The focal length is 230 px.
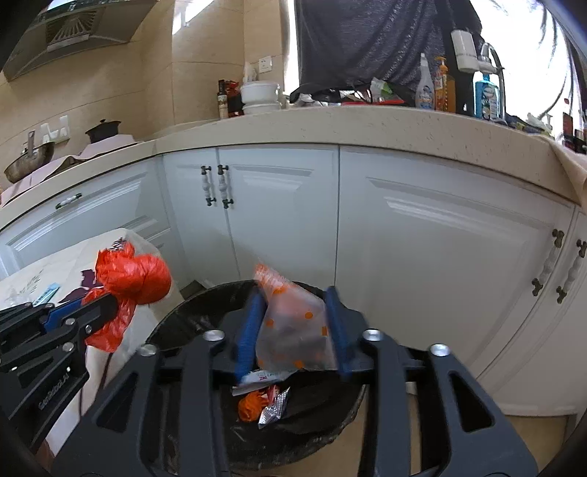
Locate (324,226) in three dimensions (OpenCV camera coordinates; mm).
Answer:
(59, -20, 450)

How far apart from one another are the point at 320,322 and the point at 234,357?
57 mm

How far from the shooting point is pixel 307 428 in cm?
20.1

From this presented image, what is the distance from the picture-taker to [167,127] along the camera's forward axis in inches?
33.28

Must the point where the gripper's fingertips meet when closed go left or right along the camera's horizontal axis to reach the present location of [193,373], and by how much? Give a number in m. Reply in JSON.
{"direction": "left", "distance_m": 0.033}

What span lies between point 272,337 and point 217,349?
5.3cm

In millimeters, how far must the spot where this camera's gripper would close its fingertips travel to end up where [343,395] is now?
176

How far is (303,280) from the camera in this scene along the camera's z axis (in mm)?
554

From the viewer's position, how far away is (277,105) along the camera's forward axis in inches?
35.87

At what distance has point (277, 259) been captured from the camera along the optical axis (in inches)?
22.80

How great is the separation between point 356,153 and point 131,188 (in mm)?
805

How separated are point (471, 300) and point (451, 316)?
0.179 ft

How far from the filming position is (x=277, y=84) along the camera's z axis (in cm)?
87.3

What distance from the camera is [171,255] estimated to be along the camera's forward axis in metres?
0.926

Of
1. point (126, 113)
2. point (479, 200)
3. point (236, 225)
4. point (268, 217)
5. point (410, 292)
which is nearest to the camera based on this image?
point (479, 200)

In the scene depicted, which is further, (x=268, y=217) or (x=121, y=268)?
(x=268, y=217)

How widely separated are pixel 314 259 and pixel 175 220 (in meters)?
0.695

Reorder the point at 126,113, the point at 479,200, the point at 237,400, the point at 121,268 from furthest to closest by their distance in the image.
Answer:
1. the point at 126,113
2. the point at 237,400
3. the point at 479,200
4. the point at 121,268

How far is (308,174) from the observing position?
0.417 metres

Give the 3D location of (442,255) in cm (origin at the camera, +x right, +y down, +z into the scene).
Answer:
(24.6, 3.0, 31.8)

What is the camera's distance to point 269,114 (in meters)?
0.373

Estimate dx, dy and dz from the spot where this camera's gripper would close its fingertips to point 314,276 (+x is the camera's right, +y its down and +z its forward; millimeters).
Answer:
(47, 57, 394)

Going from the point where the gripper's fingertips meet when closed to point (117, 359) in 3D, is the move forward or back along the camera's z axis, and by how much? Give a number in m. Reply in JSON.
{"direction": "forward", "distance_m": 0.032}

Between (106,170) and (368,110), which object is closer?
(368,110)

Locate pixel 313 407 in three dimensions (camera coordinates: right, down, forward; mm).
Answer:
(26, 238, 249)

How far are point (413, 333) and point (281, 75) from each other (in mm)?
1168

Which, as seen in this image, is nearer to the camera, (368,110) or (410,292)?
(368,110)
